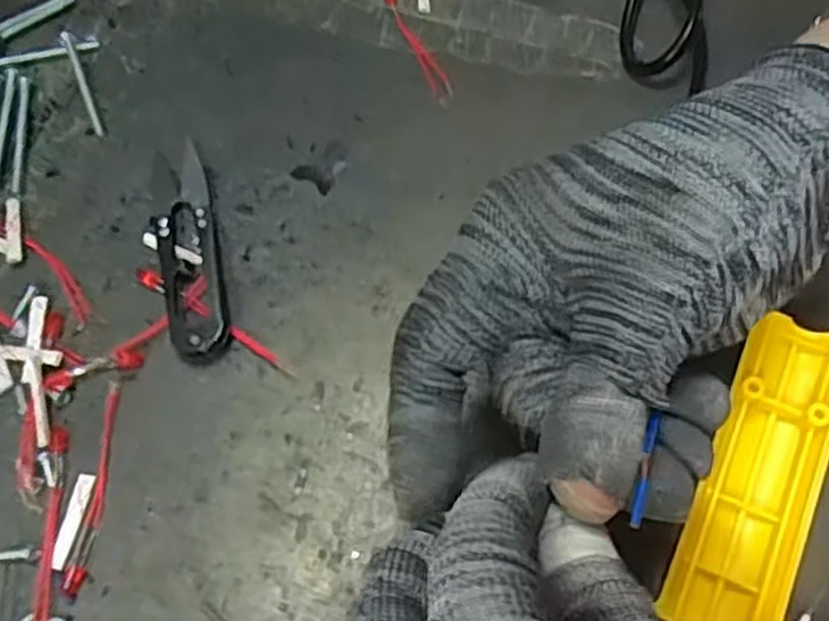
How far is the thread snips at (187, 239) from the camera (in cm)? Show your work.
Opposite edges: (187, 141), (218, 359)
Real size ≈ 8.3 cm
Size in the image = sqrt((218 - 187)^2 + (359 - 141)^2) = 220 px
Focal length ≈ 840 px
Depth = focal length * real size / size in the image = 840 * 8.3 / 220 = 31.7 cm
